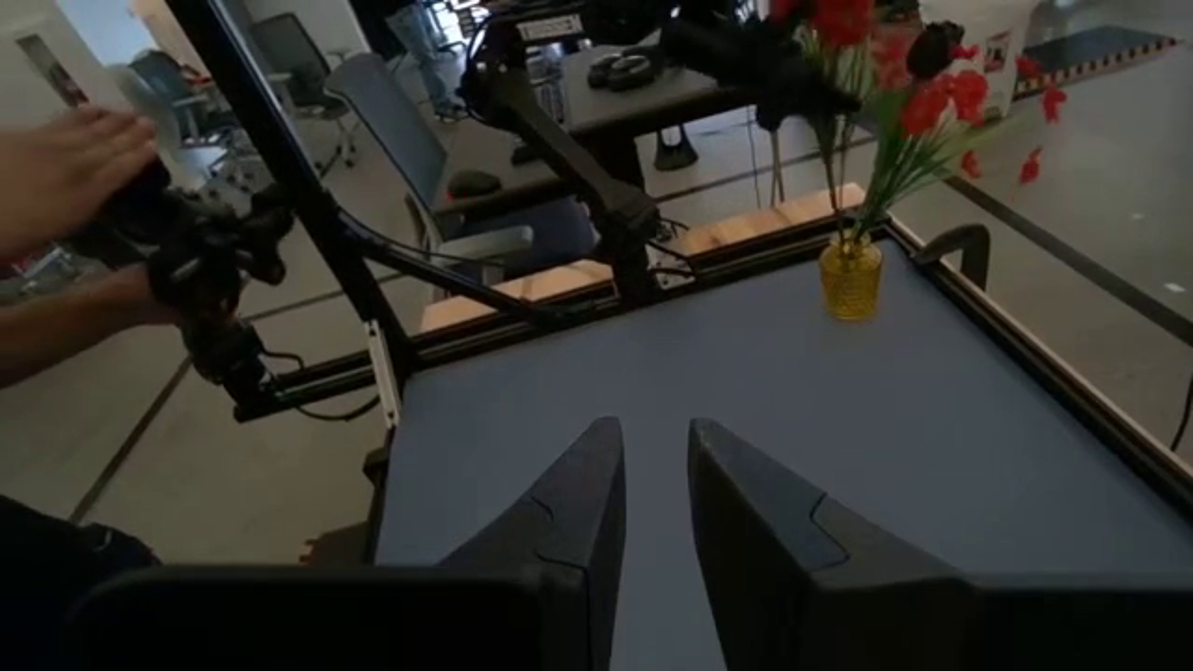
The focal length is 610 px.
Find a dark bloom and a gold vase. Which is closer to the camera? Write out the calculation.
Dark bloom: at (929, 56), depth ≈ 56.9 cm
Gold vase: at (850, 258), depth ≈ 72.3 cm
Comparison: 56.9 < 72.3
Closer: dark bloom
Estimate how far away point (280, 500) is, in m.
1.983
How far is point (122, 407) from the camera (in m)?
2.681
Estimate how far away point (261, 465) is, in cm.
215.0
